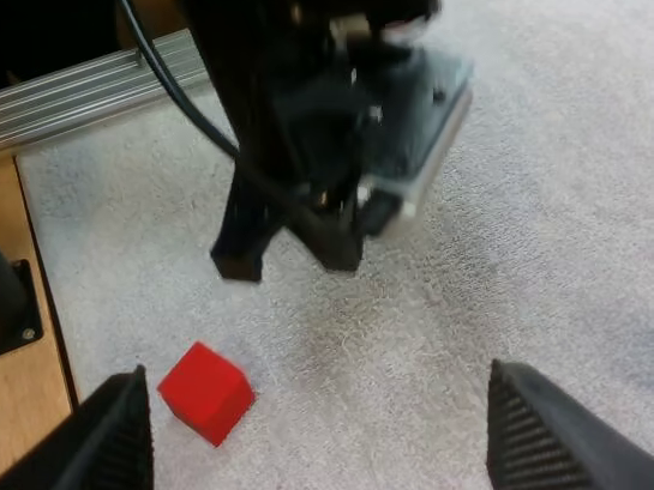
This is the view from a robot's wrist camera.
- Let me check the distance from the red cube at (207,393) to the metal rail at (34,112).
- Roughly 35.7 centimetres.
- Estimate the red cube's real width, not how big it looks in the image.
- Roughly 5.2 centimetres.
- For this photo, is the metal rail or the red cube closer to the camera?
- The red cube.
